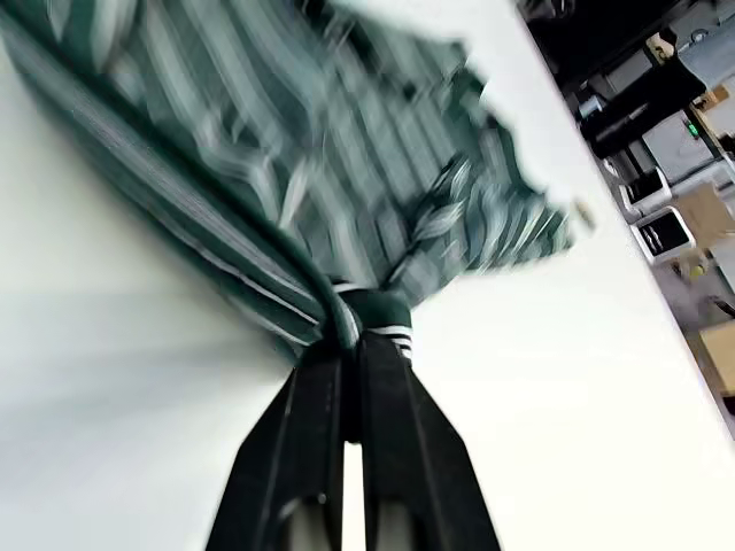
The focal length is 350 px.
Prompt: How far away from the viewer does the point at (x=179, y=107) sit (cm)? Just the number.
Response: 16.2

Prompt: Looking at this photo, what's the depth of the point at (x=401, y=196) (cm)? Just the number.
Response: 23.0

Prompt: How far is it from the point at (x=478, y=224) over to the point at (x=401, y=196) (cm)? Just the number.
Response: 6.4

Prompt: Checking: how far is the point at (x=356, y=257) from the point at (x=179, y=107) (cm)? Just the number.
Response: 10.9

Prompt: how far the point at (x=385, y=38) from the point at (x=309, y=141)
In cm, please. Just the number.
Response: 17.9

